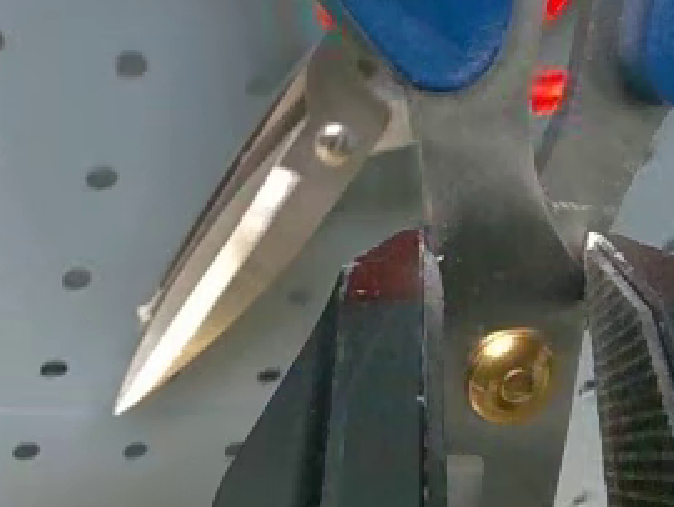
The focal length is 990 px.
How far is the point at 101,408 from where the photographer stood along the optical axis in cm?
23.0

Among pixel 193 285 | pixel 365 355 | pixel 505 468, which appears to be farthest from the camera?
pixel 193 285

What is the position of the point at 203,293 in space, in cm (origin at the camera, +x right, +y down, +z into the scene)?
(-2.3, 0.7, 17.5)

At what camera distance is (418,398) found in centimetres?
7.2

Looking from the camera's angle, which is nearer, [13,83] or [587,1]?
[587,1]

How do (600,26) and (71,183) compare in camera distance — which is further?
(71,183)

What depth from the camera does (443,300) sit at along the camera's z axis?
10.1 centimetres

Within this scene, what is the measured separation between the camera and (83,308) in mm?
211

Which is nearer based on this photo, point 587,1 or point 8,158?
point 587,1

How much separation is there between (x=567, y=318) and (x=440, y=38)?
0.037 meters

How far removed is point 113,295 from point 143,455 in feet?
0.167

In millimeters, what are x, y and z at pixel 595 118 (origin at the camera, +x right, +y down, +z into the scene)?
(26, -13, 96)

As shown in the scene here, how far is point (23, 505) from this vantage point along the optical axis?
24.2 cm

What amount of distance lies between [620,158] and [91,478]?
0.179 metres

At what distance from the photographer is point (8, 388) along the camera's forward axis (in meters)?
0.219

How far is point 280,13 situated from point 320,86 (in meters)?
0.033

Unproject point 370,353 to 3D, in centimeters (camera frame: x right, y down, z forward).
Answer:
(0.3, 0.8, 7.7)

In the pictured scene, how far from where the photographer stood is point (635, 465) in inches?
3.18

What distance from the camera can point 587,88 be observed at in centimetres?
9.4

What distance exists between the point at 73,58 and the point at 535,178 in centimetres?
10.8

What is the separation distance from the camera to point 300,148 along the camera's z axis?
16.1 cm

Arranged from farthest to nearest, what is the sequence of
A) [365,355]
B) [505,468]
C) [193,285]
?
[193,285], [505,468], [365,355]

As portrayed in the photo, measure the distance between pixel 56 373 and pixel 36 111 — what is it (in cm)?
6.6
